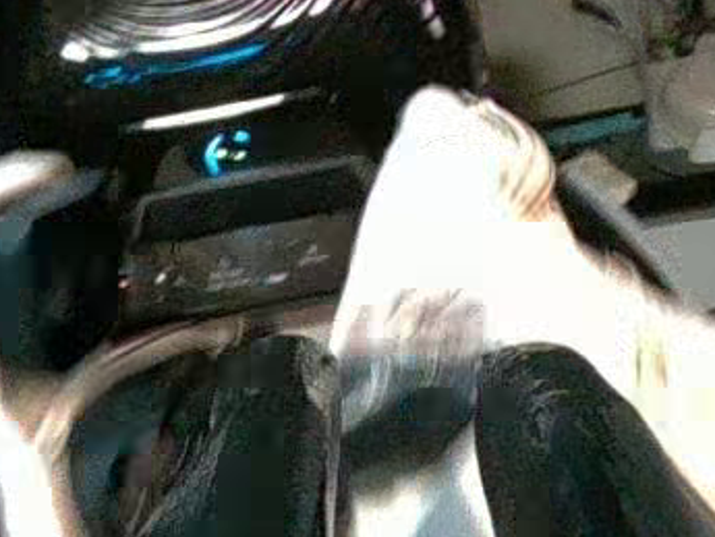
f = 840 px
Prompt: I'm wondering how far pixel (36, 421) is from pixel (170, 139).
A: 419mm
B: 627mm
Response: B

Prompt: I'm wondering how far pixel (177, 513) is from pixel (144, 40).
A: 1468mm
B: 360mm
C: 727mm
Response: C

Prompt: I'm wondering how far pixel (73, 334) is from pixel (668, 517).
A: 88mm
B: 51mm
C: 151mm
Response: C

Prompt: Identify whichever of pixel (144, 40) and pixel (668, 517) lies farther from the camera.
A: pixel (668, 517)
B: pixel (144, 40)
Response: B

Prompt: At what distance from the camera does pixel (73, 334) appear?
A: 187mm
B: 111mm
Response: A

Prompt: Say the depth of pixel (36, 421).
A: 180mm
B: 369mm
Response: A

